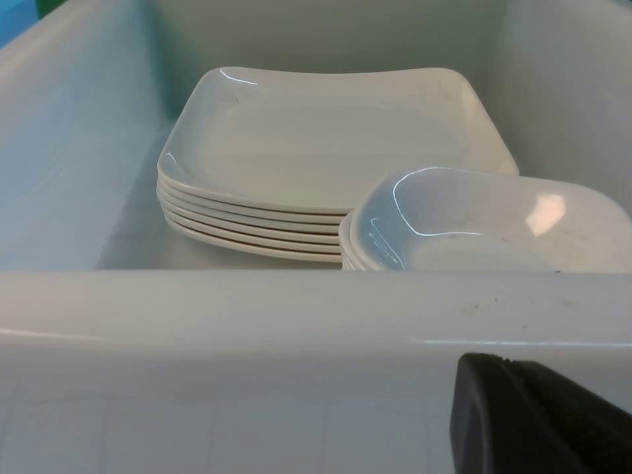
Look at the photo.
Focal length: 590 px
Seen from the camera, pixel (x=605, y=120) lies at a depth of 39.4 centimetres.
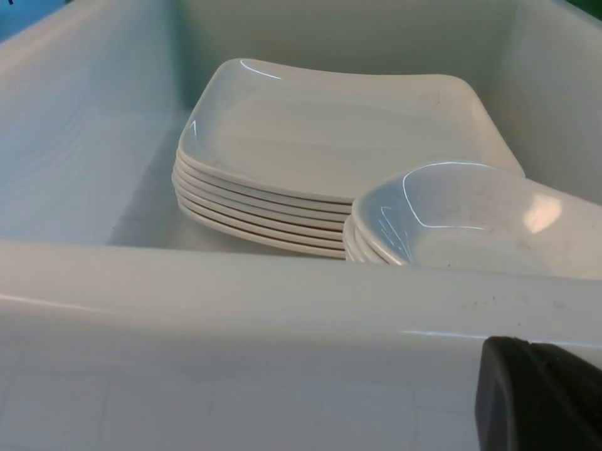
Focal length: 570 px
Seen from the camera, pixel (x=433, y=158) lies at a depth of 45.4 centimetres.
